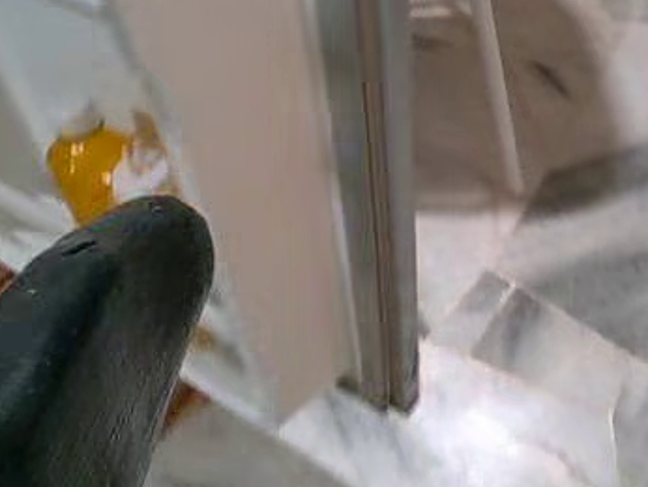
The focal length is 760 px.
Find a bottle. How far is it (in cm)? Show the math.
Position in the image: (88, 150)
Edges: (56, 182), (128, 137)
Size in the image = √((128 - 56)² + (182 - 137)²) = 85 px
Physical size ≈ 5.8 cm
Distance from the camera = focal length · physical size / size in the image = 760 · 5.8 / 85 = 51.9 cm
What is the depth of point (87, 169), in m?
0.498
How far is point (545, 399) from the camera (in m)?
0.884
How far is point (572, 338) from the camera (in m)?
0.938
